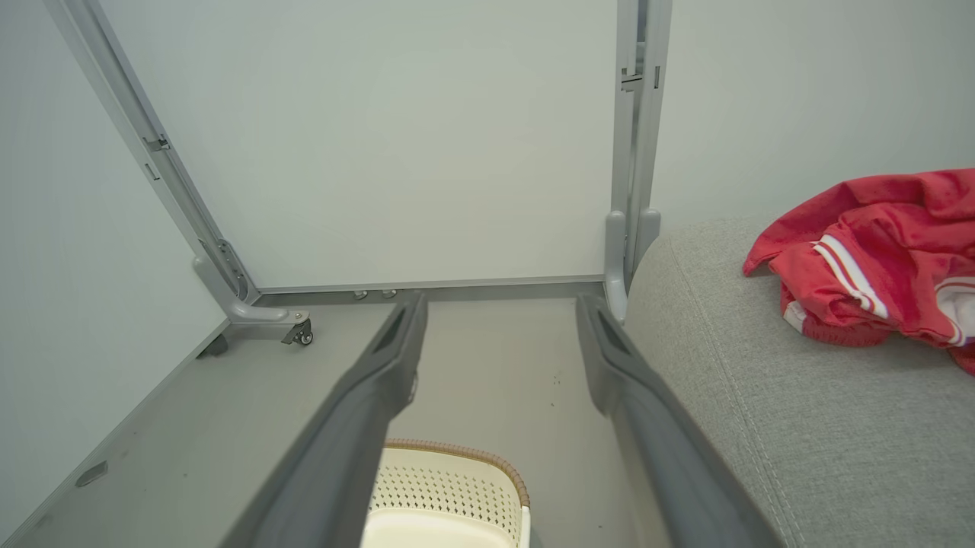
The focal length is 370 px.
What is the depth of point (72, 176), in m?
0.616
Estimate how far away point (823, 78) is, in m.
0.601
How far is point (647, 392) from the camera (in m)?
0.074
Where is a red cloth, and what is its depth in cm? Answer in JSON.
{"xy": [868, 252], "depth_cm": 26.7}
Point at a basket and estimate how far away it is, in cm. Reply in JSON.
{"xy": [448, 501], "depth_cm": 52.4}
